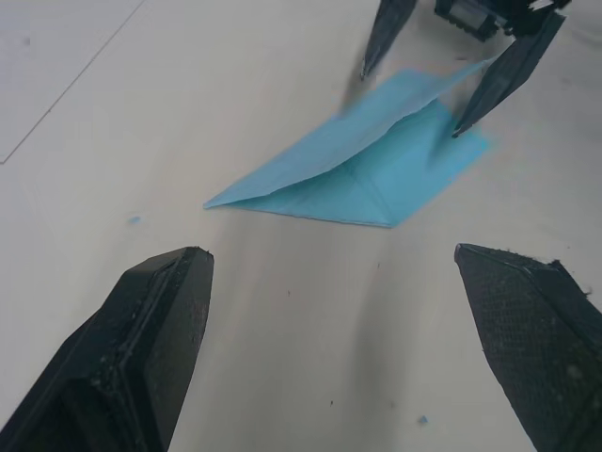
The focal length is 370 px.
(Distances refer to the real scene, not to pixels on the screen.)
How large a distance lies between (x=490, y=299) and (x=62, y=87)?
0.255 meters

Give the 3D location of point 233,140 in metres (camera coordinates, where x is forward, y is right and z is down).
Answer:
(0.211, -0.038, -0.048)

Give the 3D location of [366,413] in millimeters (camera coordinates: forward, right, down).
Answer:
(149, 26, 76)

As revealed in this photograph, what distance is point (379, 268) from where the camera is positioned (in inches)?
7.06

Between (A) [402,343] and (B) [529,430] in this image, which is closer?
(B) [529,430]

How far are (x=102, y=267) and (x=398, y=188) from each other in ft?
0.498

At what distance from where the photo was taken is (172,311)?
2.69 inches

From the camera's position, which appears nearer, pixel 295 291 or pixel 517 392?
pixel 517 392

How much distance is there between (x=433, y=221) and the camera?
0.623 ft

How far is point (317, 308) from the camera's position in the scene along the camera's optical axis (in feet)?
0.553

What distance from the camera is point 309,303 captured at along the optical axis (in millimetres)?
170

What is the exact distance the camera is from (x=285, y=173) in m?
0.196

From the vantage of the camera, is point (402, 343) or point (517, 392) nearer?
point (517, 392)

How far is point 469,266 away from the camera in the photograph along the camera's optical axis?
9.5 cm

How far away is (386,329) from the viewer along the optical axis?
6.50 inches

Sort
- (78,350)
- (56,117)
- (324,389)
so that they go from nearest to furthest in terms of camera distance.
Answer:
(78,350), (324,389), (56,117)

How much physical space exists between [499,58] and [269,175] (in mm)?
135

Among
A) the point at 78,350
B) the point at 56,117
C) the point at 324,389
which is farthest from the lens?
the point at 56,117

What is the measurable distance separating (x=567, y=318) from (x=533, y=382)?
15mm

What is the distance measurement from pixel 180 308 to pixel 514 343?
67 mm

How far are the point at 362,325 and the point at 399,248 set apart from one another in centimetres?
4.4

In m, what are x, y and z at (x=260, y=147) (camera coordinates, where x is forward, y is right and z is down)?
(0.208, -0.023, -0.044)

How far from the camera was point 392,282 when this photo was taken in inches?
6.94
